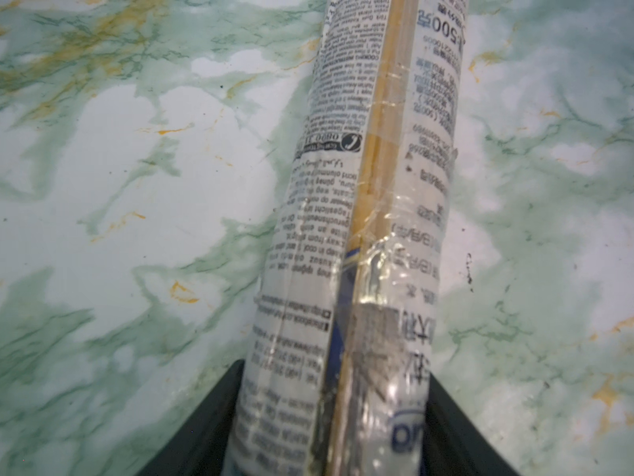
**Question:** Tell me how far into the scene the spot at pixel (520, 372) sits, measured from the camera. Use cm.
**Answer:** I'd say 10.1 cm.

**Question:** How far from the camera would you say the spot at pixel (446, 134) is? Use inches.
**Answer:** About 3.5 in from the camera.

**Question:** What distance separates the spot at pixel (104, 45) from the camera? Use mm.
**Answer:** Looks like 139 mm.

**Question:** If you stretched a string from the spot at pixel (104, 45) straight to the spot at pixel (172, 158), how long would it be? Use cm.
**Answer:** About 7.8 cm.

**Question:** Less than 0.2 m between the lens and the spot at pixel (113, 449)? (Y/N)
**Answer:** Y.

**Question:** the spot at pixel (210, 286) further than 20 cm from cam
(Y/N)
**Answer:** N.

